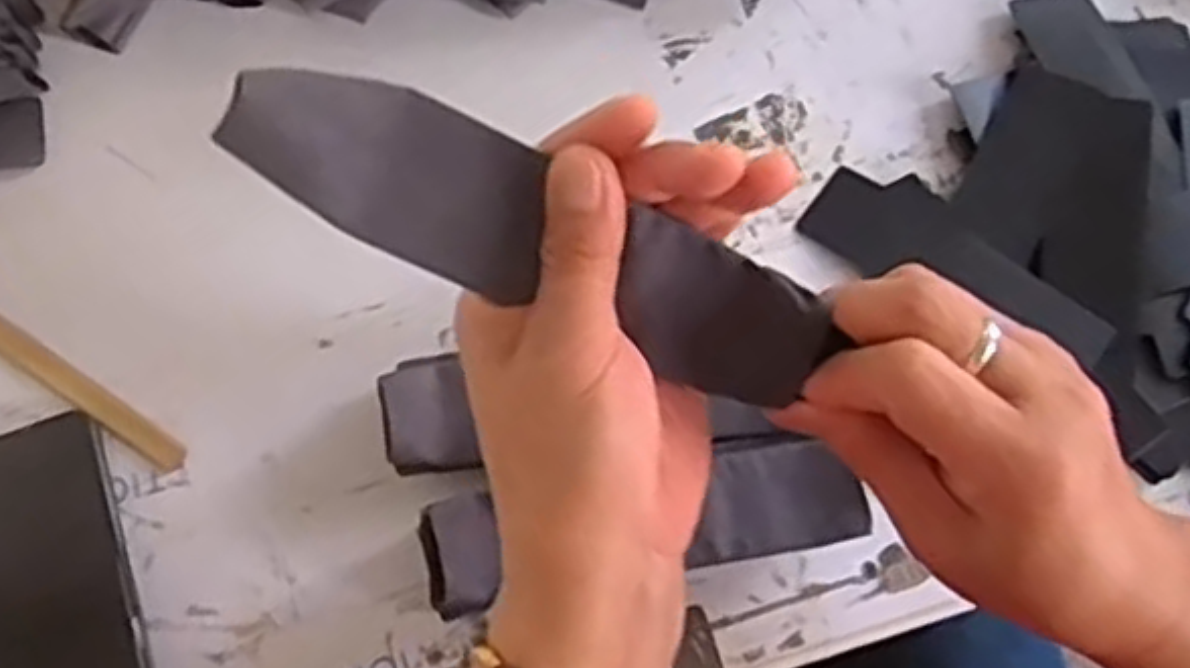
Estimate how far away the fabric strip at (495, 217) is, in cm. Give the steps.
Edges: (232, 88), (817, 370)
True size ≈ 18.1 cm
Apparent size = √((817 - 232)² + (370 - 88)²) = 649 px
Focal length ≈ 1190 px
Distance from the camera = focal length × true size / apparent size = 1190 × 18.1 / 649 = 33.2 cm
